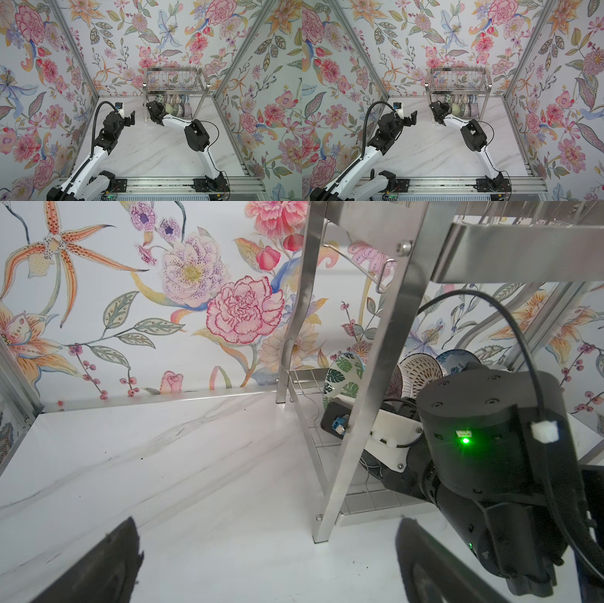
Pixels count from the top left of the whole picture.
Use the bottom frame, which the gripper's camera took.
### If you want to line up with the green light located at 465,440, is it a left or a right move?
right

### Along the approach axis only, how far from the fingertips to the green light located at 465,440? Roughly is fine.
6 centimetres

